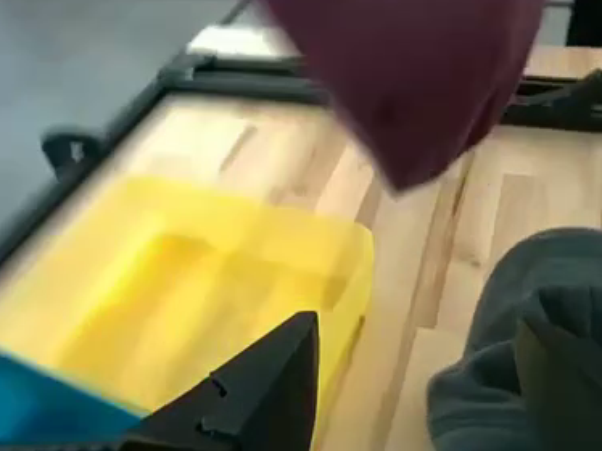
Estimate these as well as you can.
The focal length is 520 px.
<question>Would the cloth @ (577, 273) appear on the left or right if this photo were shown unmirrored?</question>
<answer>right</answer>
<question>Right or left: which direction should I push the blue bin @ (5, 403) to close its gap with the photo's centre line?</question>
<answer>right</answer>
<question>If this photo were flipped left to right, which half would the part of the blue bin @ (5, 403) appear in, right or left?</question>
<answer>right</answer>
